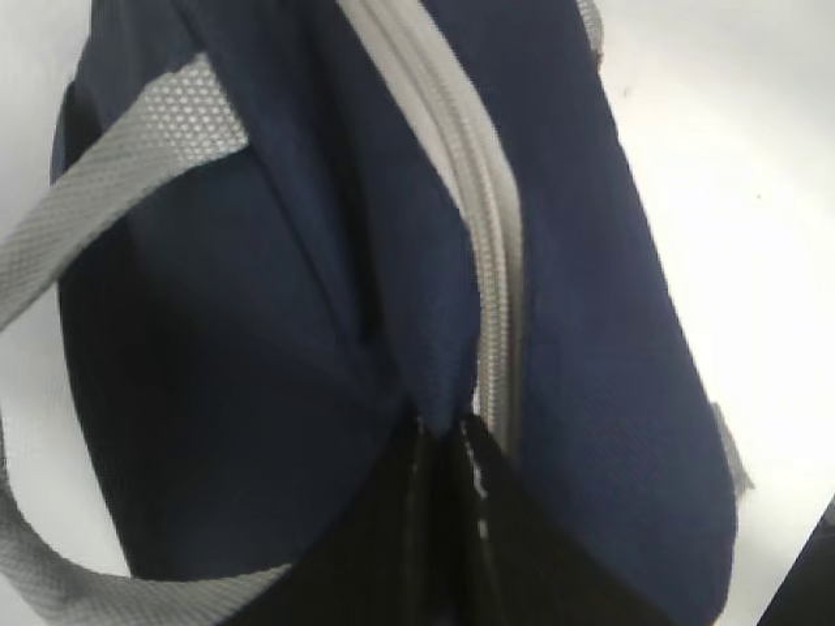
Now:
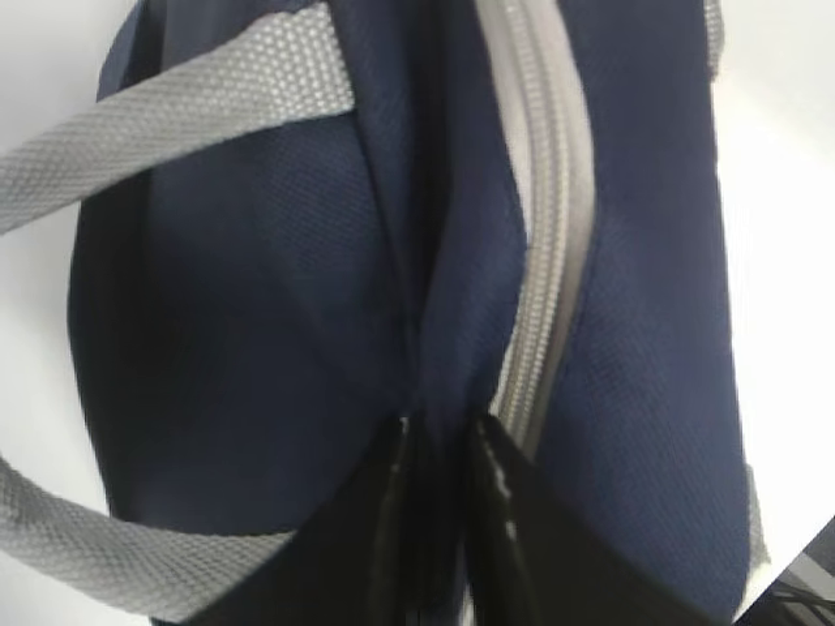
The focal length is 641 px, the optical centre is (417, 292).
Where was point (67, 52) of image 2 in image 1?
[9, 156]
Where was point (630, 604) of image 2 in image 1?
on the gripper
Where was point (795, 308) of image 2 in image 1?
[771, 243]
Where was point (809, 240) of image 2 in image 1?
[769, 174]
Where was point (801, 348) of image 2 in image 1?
[787, 281]
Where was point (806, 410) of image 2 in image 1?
[808, 340]
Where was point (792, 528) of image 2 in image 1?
[823, 461]
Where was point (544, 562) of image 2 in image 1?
on the gripper
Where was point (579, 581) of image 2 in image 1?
on the gripper
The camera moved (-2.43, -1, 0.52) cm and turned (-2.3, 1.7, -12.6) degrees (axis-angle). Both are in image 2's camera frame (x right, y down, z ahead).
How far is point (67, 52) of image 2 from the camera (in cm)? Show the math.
Same point in image 1: (9, 156)
Lens distortion: small
With the camera's turn undone = (9, 156) rotated by (2.3, -1.7, 12.6) degrees = (21, 35)
Disparity in x = 21 - 67 = -46 px
Pixels from centre = 21 - 417 = -396 px
Depth = (focal length × move right - pixels from centre × move ahead) / disparity = (641 × (-2.43) - (-396) × 0.52) / (-46) = (-1557.63 - (-205.92)) / (-46) = -1351.71 / (-46) = 29.4 cm
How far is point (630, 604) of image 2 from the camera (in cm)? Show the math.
Same point in image 1: it moves with the camera, so can't triangulate
Depth by eye ≈ 6.3 cm
